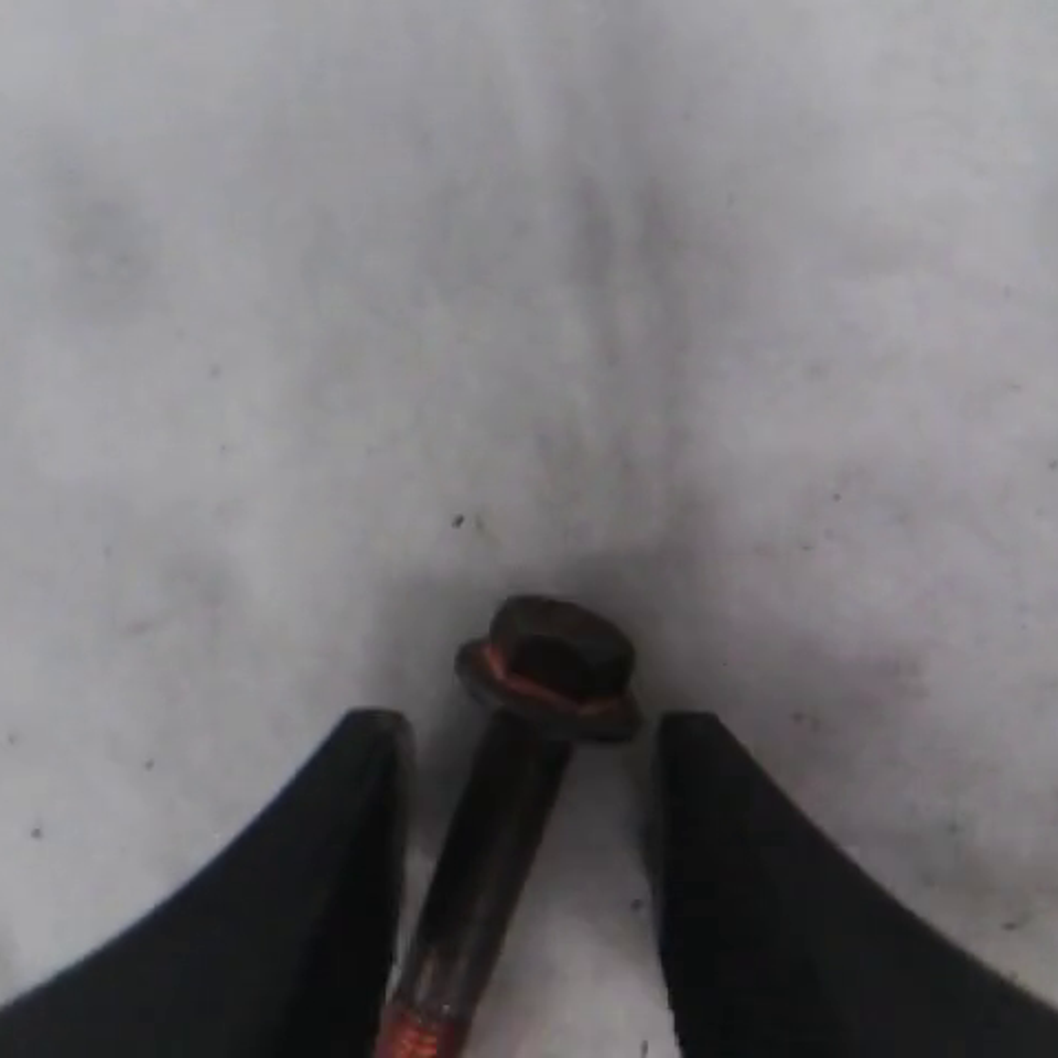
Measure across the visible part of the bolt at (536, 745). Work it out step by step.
True span ≈ 4.2 cm
Endpoints: (487, 987), (566, 602)
Apparent span = √((566 − 487)² + (987 − 602)²) = 393 px
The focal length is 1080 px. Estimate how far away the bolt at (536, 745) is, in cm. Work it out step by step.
Distance = focal length × true span ÷ apparent span = 1080 × 4.2 ÷ 393 = 11.5 cm
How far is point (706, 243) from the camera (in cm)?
11.7
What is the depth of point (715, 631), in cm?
12.0
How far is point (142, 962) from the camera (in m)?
0.069
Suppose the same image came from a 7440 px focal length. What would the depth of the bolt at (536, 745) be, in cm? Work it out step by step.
Distance = focal length × true span ÷ apparent span = 7440 × 4.2 ÷ 393 = 79.5 cm
